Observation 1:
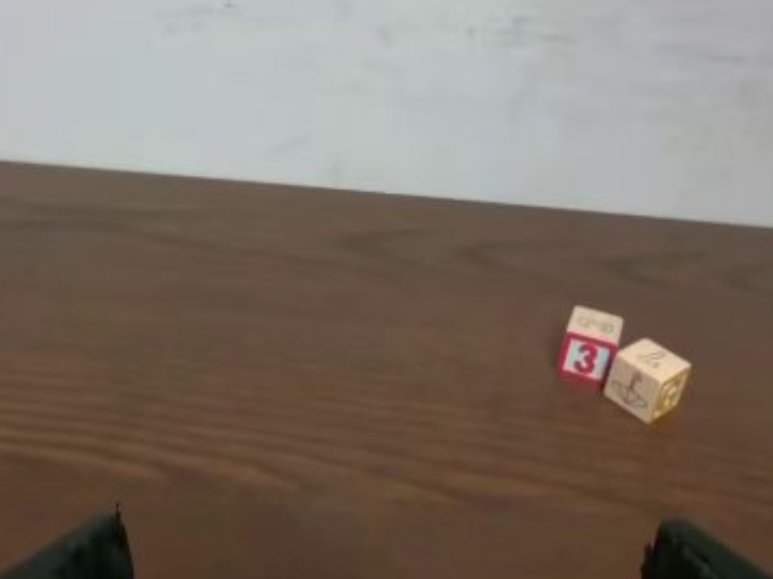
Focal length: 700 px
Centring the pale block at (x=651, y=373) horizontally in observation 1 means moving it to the left.
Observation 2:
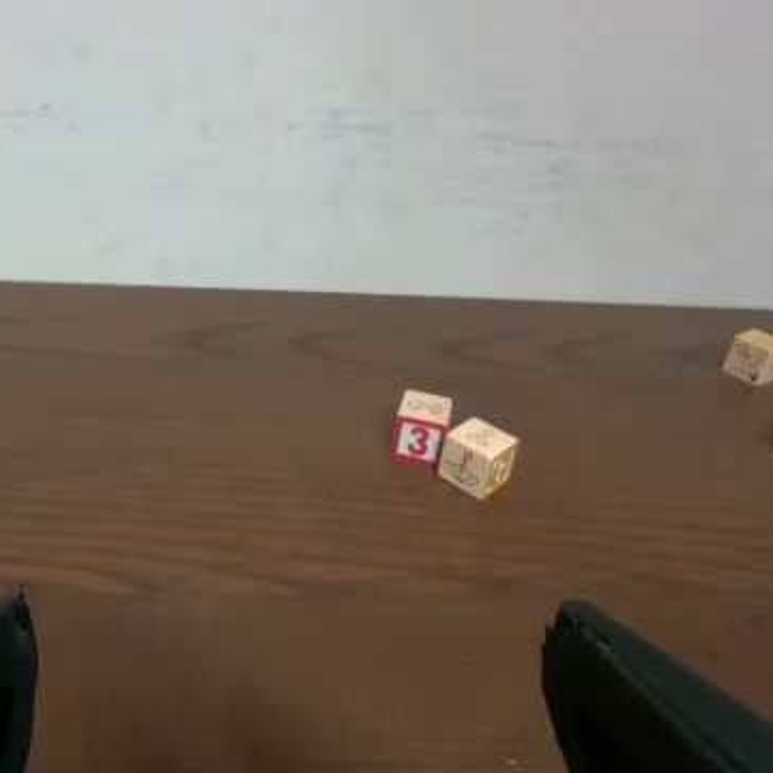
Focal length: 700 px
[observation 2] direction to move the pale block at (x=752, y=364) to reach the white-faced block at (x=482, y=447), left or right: left
